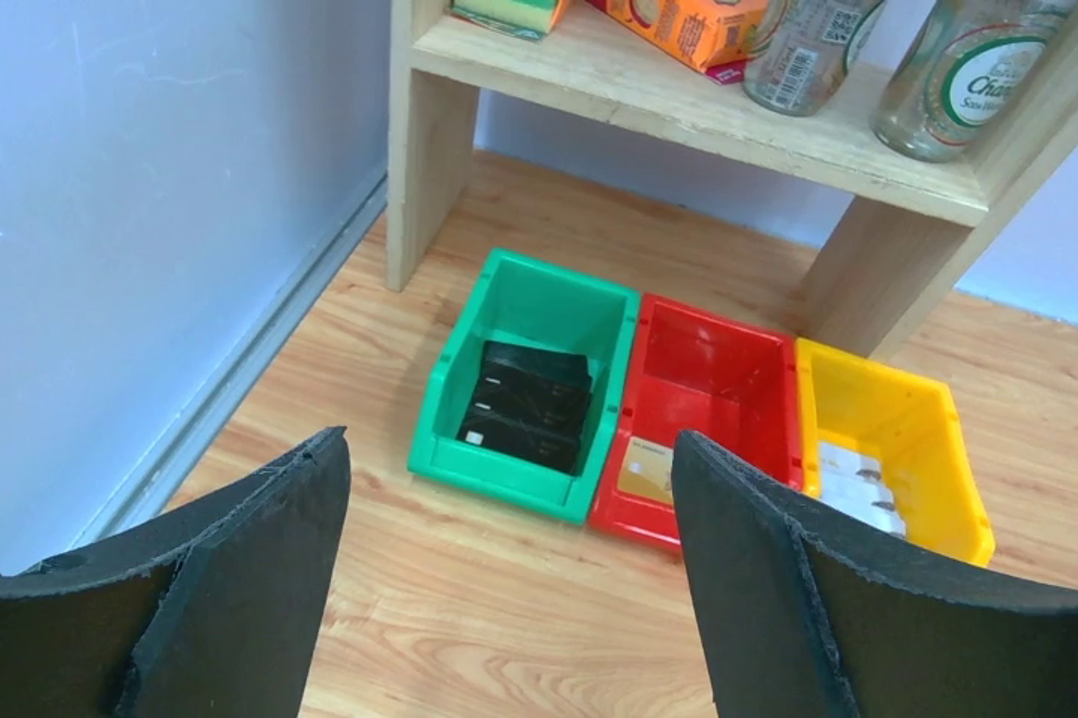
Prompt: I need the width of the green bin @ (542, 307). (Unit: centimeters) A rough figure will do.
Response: About 12cm

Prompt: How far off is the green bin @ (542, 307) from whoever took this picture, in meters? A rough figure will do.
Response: About 0.52m

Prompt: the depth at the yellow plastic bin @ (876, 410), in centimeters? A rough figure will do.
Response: About 50cm

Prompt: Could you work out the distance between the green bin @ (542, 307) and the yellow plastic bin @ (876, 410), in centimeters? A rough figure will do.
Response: About 27cm

